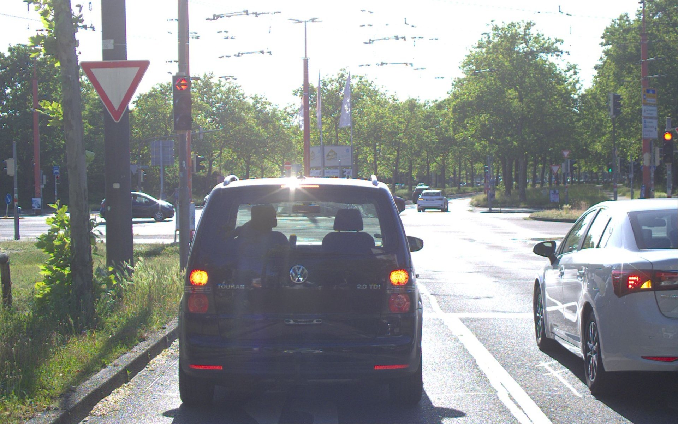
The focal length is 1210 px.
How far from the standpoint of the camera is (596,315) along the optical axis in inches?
369

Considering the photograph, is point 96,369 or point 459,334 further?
point 459,334

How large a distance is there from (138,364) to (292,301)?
7.92 ft

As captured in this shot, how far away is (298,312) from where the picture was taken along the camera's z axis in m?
8.05

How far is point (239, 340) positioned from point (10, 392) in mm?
1579

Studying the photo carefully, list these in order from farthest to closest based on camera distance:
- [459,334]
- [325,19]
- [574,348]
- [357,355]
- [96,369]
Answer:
[325,19]
[459,334]
[574,348]
[96,369]
[357,355]

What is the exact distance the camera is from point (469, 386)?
9.56 metres

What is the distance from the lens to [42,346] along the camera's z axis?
10164 mm

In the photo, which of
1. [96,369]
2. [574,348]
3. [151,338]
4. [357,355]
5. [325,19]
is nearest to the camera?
[357,355]

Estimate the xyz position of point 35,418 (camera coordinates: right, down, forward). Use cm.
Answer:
(-186, 129, 745)

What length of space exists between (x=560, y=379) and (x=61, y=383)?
13.1 ft

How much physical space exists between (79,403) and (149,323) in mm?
4320

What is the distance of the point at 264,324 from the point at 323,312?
40 centimetres

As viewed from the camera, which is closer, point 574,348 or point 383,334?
point 383,334

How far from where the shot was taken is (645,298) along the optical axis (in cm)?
820

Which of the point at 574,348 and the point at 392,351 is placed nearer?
the point at 392,351

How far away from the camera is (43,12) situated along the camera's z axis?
12.1 m

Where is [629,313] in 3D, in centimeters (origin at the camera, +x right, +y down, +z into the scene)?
(203, 73, 840)

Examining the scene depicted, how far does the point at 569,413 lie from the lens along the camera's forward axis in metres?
8.37

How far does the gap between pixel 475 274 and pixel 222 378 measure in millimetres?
15786

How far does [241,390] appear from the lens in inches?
338

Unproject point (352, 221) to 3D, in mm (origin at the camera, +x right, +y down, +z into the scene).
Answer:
(105, 88, 8154)

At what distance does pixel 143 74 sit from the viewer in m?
14.5
